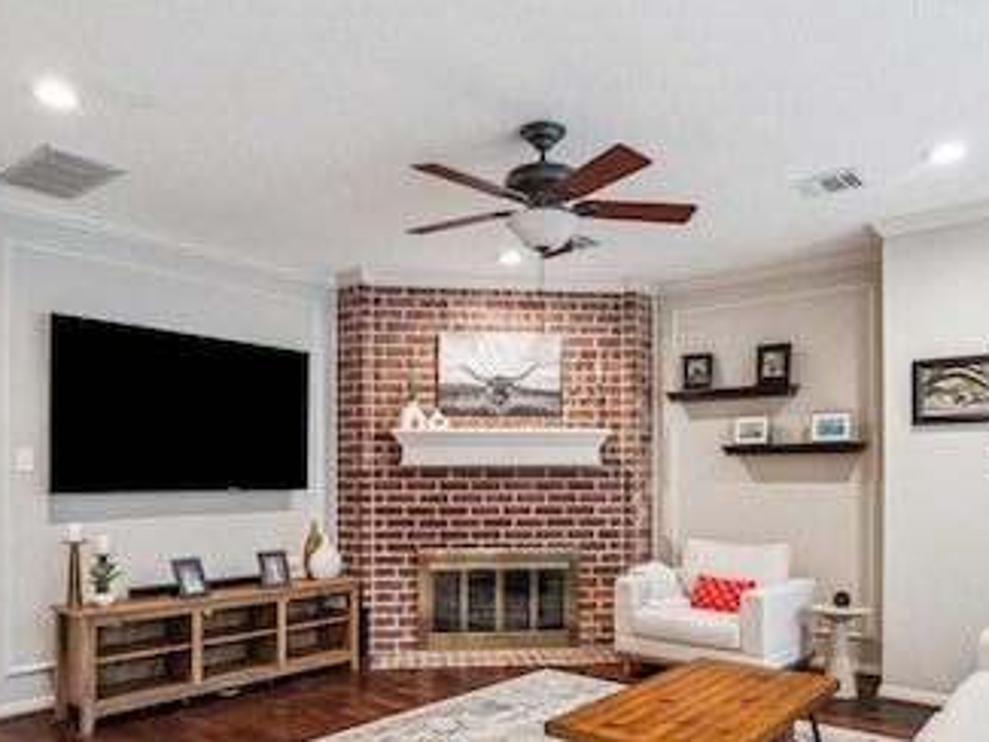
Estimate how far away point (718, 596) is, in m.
4.684
